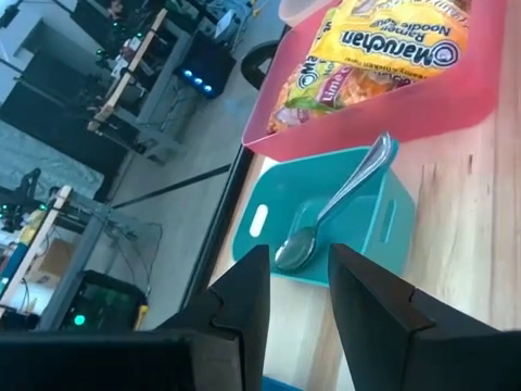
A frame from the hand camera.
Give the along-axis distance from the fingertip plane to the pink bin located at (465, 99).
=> 15.8 cm
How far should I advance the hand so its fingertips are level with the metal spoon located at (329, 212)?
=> 16.2 cm
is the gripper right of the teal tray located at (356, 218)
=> No
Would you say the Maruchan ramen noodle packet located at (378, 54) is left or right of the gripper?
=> Right
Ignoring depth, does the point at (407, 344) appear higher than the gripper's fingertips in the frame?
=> No
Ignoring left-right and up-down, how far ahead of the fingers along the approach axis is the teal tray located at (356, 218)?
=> 19.0 cm
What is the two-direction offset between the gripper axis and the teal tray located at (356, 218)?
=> Right by 6.4 cm / down by 6.7 cm
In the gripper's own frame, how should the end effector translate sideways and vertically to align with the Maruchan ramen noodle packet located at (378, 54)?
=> Right by 7.8 cm / up by 6.9 cm
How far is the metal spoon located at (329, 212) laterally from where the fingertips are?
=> Right by 3.5 cm
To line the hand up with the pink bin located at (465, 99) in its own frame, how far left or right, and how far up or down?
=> Right by 12.5 cm / up by 3.8 cm
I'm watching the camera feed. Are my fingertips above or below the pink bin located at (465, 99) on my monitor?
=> Below
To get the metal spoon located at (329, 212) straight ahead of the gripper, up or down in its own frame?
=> Down
